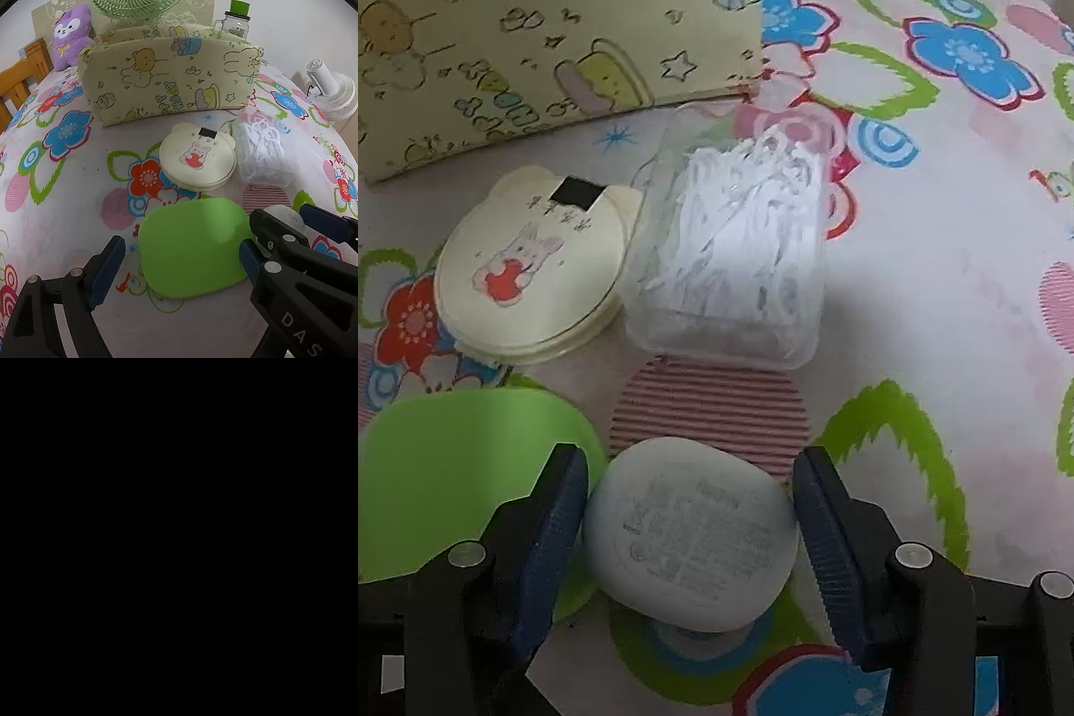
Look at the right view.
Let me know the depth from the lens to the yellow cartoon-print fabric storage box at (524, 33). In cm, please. approximately 14 centimeters
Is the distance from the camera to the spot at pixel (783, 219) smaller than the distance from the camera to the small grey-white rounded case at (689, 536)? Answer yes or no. no
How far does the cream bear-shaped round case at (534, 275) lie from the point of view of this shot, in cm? approximately 16 centimeters
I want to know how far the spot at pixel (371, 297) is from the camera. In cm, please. approximately 17 centimeters
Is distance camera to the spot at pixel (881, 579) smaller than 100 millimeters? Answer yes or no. yes
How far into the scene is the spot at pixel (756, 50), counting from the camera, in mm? approximately 172 millimeters
